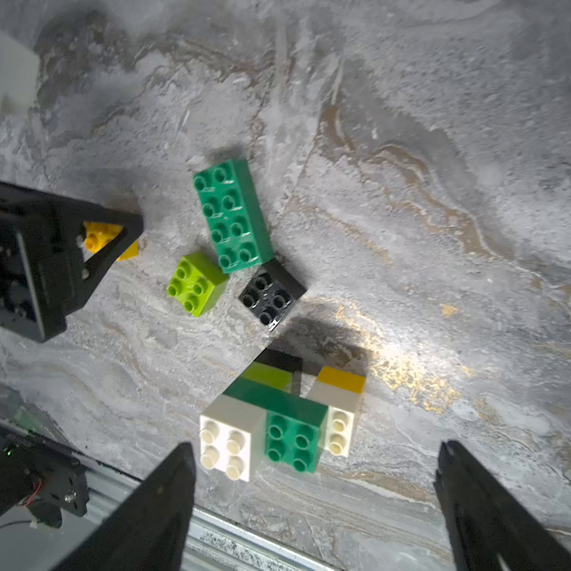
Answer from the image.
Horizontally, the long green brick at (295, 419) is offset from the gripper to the left.
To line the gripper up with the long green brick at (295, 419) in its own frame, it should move 16 millimeters to the left and 60 millimeters down.
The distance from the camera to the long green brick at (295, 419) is 181 millimeters.
